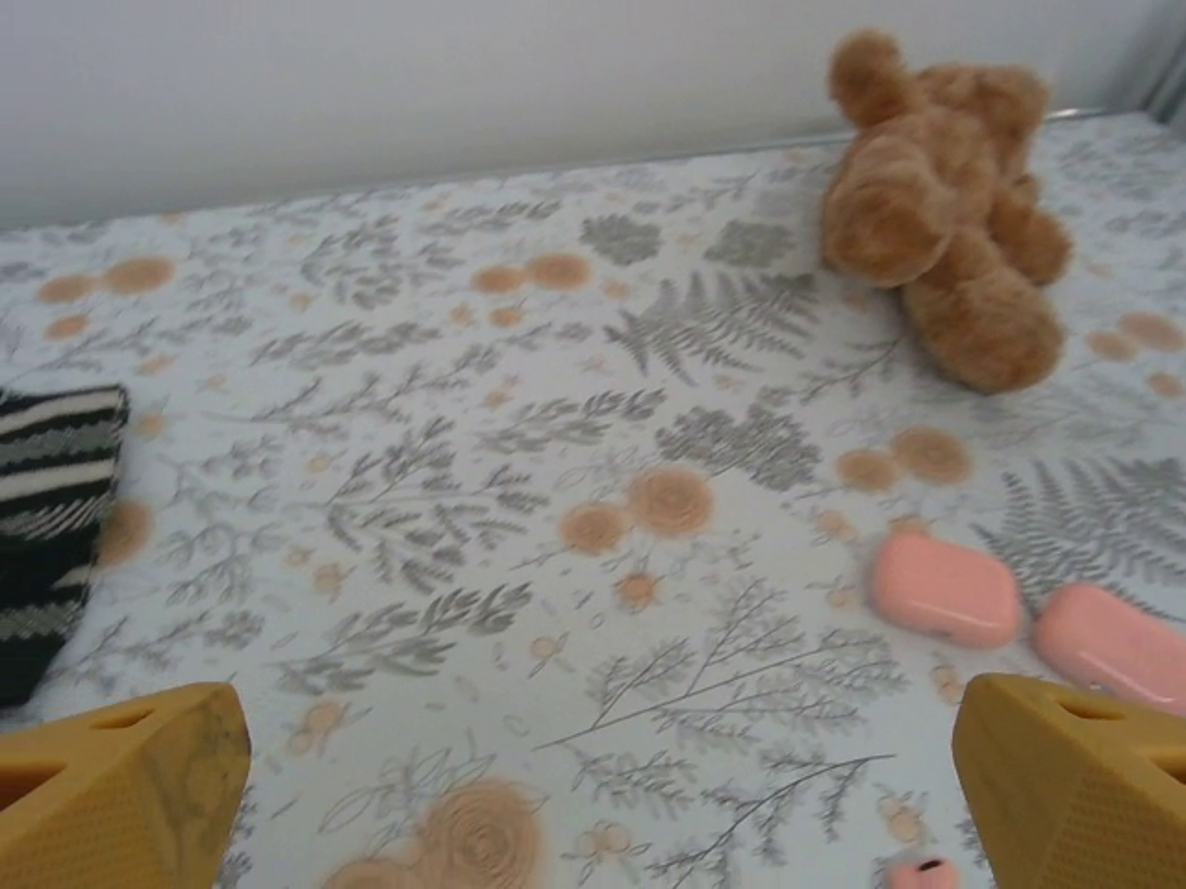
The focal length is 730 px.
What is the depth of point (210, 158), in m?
0.54
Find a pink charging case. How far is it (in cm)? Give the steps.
Location: (936, 588)
Edges: (935, 635), (960, 547)
Apparent size = √((960 − 935)² + (635 − 547)²) = 91 px
True size ≈ 4.1 cm
Depth = focal length × true size ÷ apparent size = 730 × 4.1 ÷ 91 = 32.9 cm
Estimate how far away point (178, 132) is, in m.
0.53
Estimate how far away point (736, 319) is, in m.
0.45
